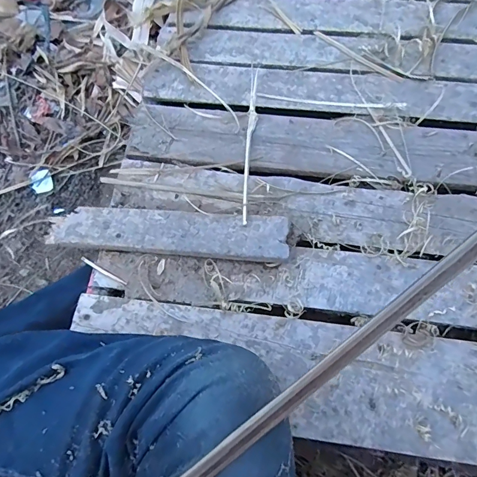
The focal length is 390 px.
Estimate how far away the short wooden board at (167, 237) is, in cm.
47.6
